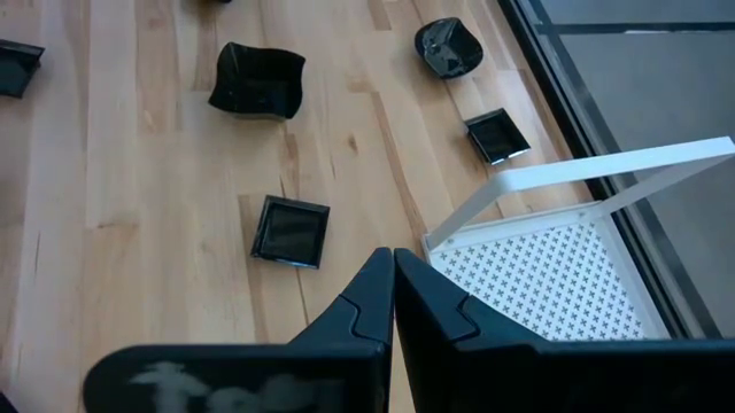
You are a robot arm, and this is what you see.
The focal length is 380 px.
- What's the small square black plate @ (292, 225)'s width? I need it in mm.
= 60
